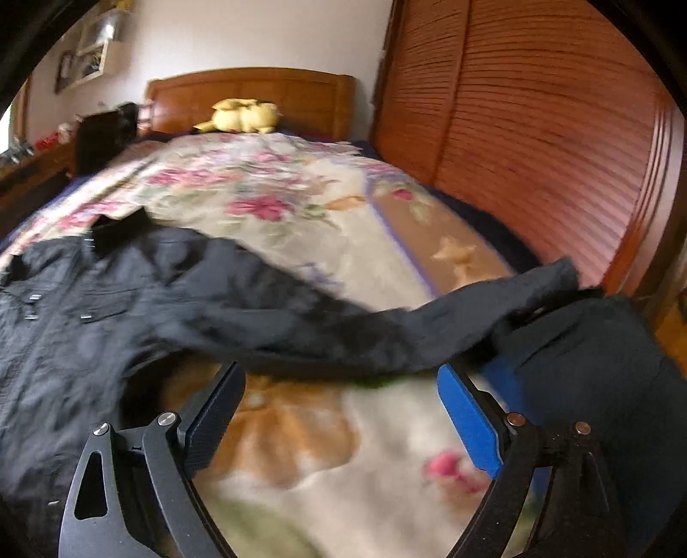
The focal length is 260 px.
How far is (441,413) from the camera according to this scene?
0.25 meters

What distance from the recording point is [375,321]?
12.36 inches

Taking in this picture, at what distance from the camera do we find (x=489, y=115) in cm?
47.5

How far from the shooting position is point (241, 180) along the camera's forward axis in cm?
72.7

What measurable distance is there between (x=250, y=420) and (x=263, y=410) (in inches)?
0.72

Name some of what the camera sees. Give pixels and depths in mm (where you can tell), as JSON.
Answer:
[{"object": "jacket", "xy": [65, 322]}, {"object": "yellow plush toy", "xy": [241, 116], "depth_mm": 1129}, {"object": "sleeve", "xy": [344, 326], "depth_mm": 298}, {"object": "headboard", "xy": [258, 95], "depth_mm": 1214}]

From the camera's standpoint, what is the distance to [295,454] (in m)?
0.21

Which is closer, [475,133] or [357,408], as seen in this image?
[357,408]

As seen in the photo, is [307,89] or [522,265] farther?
[307,89]

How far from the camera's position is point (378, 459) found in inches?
8.40

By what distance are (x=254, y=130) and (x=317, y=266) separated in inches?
47.77

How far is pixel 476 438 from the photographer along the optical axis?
73 millimetres

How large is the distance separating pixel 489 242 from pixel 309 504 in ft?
1.79

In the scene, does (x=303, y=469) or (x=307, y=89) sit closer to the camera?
(x=303, y=469)

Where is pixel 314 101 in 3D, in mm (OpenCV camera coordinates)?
(-142, -1171, 1325)

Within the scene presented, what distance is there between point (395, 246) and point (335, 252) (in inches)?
4.19

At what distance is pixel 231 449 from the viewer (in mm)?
199

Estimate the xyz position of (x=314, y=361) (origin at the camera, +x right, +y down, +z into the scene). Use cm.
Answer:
(-2.3, 7.0, 26.0)
